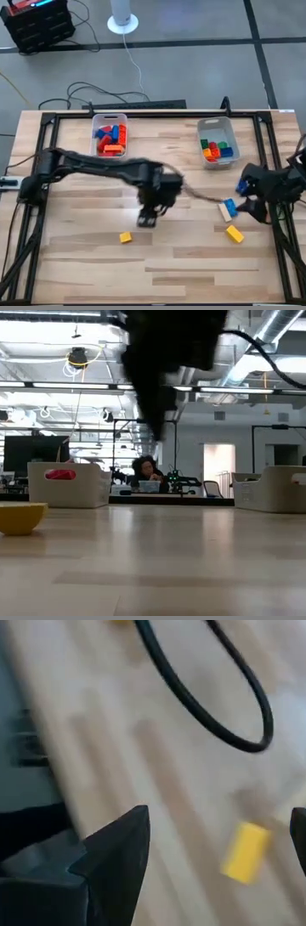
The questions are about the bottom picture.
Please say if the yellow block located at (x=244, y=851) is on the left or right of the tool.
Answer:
Right
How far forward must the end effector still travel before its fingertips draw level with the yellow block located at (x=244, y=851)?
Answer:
16.5 cm
